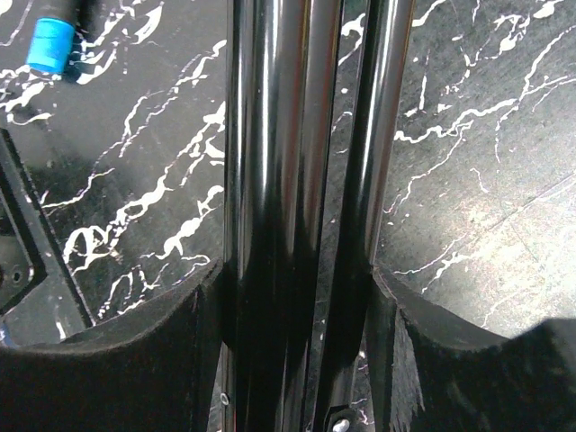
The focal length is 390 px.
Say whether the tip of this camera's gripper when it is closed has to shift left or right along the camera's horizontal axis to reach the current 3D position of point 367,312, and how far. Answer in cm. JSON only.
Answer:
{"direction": "right", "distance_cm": 2.5}

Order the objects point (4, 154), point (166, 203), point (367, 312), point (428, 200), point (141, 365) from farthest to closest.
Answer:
point (4, 154)
point (166, 203)
point (428, 200)
point (367, 312)
point (141, 365)

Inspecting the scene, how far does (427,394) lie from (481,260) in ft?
0.406

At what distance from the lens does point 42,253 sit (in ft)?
0.915

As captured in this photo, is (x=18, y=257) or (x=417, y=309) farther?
(x=18, y=257)

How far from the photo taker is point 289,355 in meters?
0.124

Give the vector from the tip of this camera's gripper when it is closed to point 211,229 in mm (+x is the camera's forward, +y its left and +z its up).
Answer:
(79, 47, 12)

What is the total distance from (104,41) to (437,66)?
0.731 feet

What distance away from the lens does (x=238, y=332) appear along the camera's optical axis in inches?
4.84

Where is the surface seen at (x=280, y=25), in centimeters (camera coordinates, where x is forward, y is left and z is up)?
(10.5, 0.2, 5.1)

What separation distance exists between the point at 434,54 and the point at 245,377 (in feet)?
0.567

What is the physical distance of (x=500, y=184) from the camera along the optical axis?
174 mm

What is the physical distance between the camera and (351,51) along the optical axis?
0.208 metres

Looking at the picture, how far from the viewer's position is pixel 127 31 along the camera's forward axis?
0.886 feet

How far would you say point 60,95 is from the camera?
0.287m

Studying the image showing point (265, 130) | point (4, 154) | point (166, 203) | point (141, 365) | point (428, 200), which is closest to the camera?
point (141, 365)

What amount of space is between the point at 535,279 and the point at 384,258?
0.067 meters

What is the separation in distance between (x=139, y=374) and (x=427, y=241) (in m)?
0.147

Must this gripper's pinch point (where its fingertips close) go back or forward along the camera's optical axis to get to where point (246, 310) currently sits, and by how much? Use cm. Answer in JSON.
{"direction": "back", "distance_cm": 2.9}

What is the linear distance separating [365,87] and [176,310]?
0.275 feet

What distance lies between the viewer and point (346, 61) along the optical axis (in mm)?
209

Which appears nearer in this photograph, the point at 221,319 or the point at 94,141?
the point at 221,319

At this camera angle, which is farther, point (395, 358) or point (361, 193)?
point (361, 193)

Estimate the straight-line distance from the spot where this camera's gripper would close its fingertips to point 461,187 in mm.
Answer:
91

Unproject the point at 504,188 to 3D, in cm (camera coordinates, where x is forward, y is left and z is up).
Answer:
(17.3, -10.0, 1.3)

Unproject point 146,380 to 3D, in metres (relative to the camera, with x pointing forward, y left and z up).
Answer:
(0.076, 0.027, -0.031)

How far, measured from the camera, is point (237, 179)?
0.115 m
